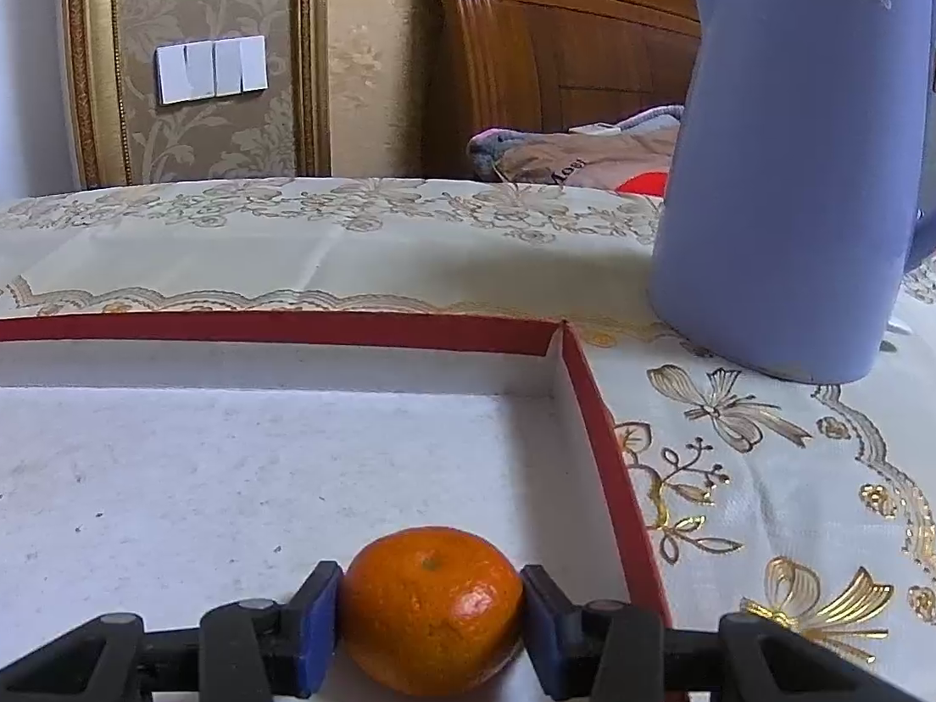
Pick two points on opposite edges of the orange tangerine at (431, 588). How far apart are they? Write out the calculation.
Real size ≈ 3.6 cm
Opposite edges: (431, 526), (431, 697)
Apparent size = 697 - 526 = 171 px
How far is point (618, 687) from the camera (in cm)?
7.1
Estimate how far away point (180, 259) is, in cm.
38.2
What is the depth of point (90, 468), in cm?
21.4
